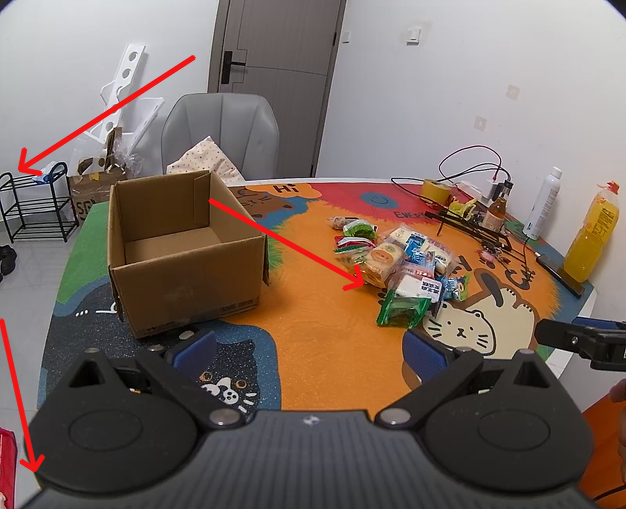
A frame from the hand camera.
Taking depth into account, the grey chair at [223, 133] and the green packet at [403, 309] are 41.7in apart.
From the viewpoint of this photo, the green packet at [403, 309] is 13.4in away.
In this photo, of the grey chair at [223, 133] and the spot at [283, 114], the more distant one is the spot at [283, 114].
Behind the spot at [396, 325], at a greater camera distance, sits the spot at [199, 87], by 48.5in.
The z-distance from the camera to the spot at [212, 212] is 17.1in.
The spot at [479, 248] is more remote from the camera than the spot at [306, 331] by 9.7in.
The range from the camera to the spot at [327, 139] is 81.4in.
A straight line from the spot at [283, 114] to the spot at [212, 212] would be 71.2in long.
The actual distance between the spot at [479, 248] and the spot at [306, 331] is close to 18.5in.
